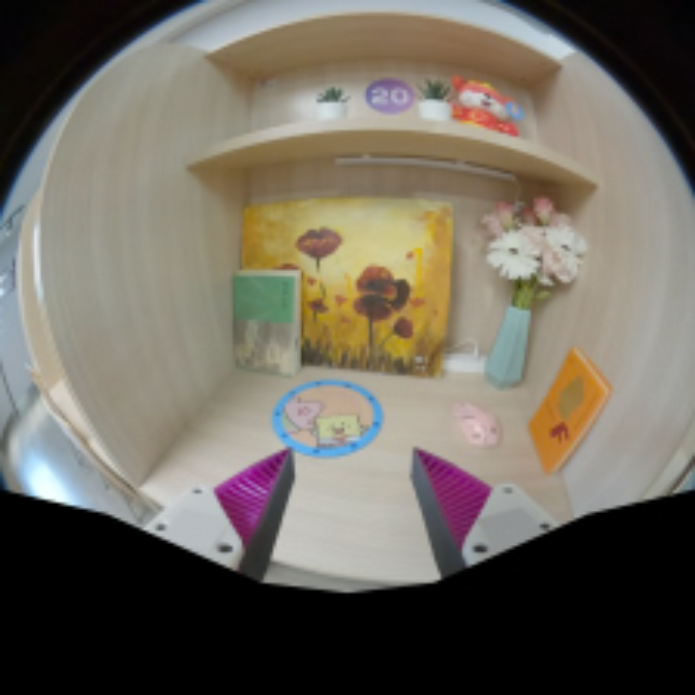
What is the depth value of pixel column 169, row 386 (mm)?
431 mm
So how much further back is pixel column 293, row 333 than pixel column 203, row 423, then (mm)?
121 mm
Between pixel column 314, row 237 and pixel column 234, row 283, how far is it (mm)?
224 mm
